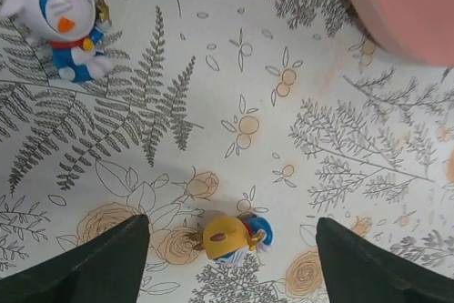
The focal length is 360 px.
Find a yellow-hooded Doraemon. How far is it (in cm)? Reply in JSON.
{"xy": [228, 236], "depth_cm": 19.6}
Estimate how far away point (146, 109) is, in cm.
18.1
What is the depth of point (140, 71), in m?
0.174
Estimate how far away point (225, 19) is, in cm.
18.2
